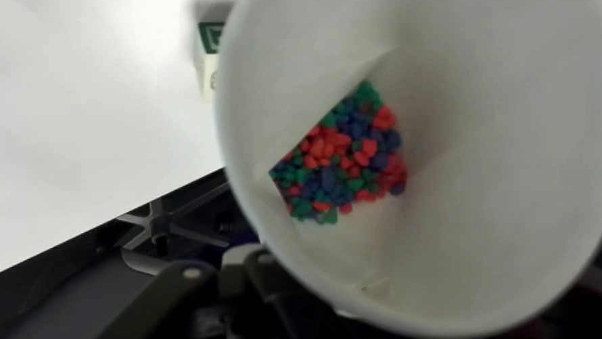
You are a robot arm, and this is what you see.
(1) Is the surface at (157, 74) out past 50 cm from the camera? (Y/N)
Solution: N.
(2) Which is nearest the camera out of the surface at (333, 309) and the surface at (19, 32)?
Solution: The surface at (333, 309).
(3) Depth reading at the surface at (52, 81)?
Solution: About 25.8 cm.
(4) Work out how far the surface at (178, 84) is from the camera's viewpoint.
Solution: About 28.5 cm.
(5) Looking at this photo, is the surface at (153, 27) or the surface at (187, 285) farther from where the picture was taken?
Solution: The surface at (153, 27).
